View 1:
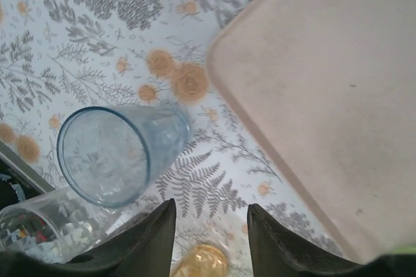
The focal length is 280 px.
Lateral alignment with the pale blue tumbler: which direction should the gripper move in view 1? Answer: left
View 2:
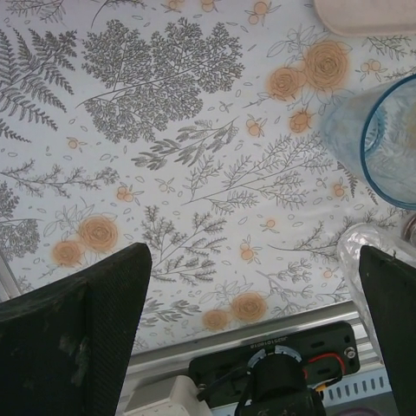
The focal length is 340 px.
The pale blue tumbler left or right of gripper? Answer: right
